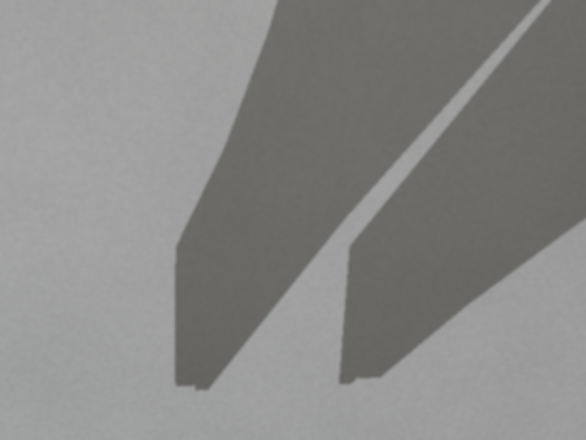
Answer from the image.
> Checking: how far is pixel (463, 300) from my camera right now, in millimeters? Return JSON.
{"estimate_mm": 95}
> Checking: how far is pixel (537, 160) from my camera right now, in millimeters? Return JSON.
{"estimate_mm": 90}
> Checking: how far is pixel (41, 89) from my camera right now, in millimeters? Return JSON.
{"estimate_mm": 79}
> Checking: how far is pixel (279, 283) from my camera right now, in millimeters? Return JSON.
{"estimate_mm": 91}
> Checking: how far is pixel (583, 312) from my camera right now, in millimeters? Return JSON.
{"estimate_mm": 98}
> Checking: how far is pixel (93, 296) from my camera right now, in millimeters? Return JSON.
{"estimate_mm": 89}
